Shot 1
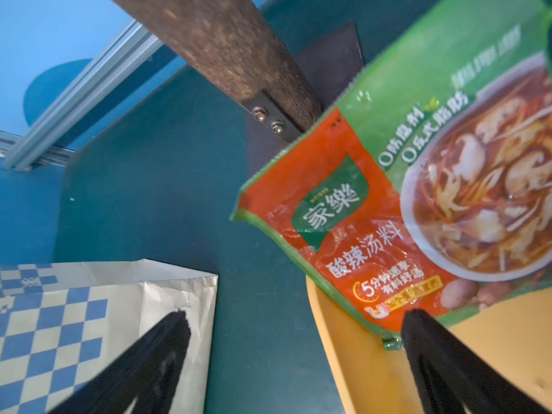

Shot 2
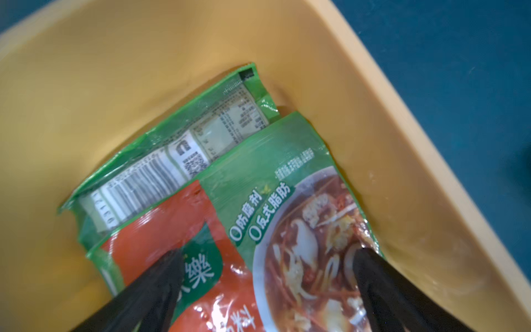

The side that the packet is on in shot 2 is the left.
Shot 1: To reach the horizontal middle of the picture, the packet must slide left.
